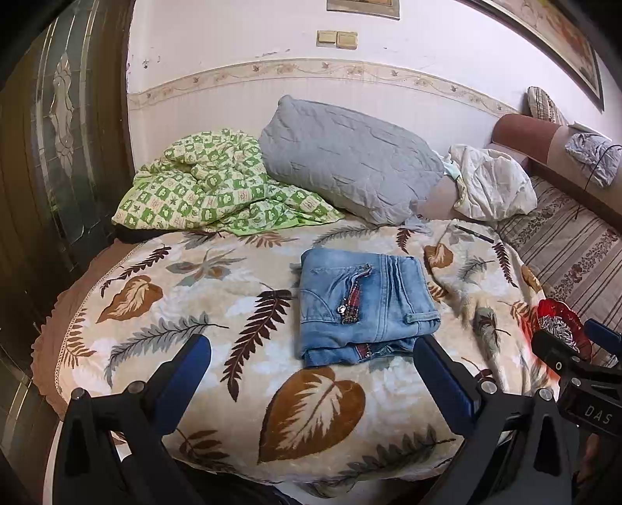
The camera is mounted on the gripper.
Now determine: the spot at pixel 343,304 or the spot at pixel 272,387, which is farther from the camera?

Comparing how far the spot at pixel 343,304 and the spot at pixel 272,387 are from the camera, the farther is the spot at pixel 343,304.

Now determine: the leaf-patterned blanket at 218,350 or the spot at pixel 492,155, which is farther from the camera?

Comparing how far the leaf-patterned blanket at 218,350 and the spot at pixel 492,155 are from the camera, the farther is the spot at pixel 492,155.

Now determine: the spot at pixel 246,414 or the spot at pixel 214,201, which is farther from the camera?

Comparing how far the spot at pixel 246,414 and the spot at pixel 214,201 are from the camera, the farther is the spot at pixel 214,201.

So how far away from us is the spot at pixel 310,388 in this picture?

The camera sees the spot at pixel 310,388 at a depth of 27.3 centimeters.

Where along the depth axis is the spot at pixel 356,348, counting from the camera?

The range from the camera to the spot at pixel 356,348 is 28.6 centimeters.

